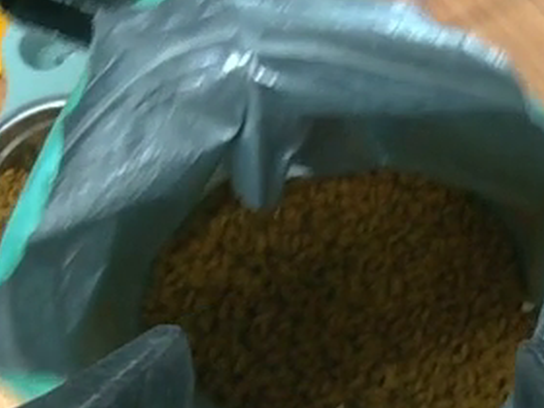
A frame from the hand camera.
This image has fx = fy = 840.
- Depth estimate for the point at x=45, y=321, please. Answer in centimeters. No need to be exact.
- 21 centimeters
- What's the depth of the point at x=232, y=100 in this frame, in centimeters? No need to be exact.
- 23 centimeters
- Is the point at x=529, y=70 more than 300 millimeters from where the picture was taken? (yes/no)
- yes
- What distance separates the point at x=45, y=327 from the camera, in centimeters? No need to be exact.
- 21 centimeters
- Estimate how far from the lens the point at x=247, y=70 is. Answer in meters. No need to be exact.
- 0.22 meters
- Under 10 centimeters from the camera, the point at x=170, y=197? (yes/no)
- no
